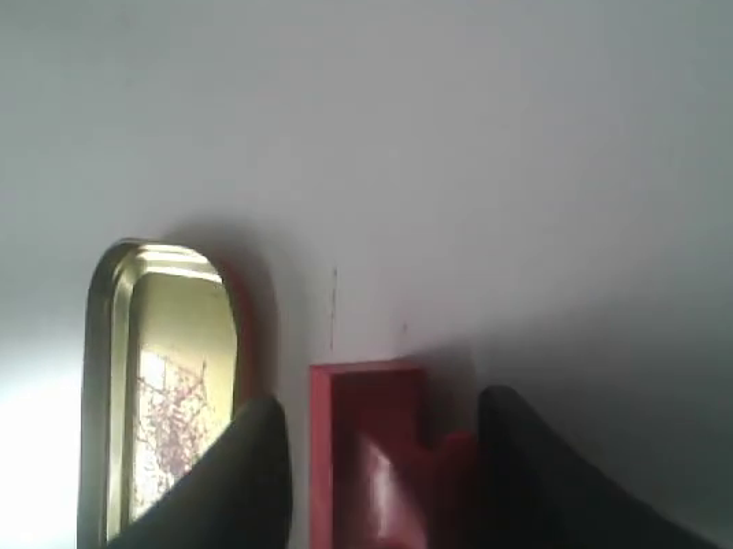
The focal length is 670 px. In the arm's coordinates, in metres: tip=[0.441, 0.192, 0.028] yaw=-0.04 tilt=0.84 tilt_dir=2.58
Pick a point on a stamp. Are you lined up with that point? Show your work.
Stamp: pixel (374, 475)
Going straight down, the gripper lands at: (364, 459)
Gap right in the picture ≈ 0.003 m
Gap up in the picture ≈ -0.002 m
Picture right, in the arm's axes = (cos(yaw), sin(yaw)) = (cos(-0.04), sin(-0.04)) = (0.999, -0.040)
Picture up, in the arm's axes = (-sin(yaw), cos(yaw)) = (0.040, 0.999)
Move = gap right · picture right + gap up · picture up = 0.003 · (0.999, -0.040) + (-0.002) · (0.040, 0.999) = (0.003, -0.002) m
Target = tip + move = (0.441, 0.192) + (0.003, -0.002) = (0.444, 0.190) m
Length of the move = √(0.003² + (-0.002)²) = 0.004 m
Lined up (within 0.02 m)? 0.004 < 0.02, so yes
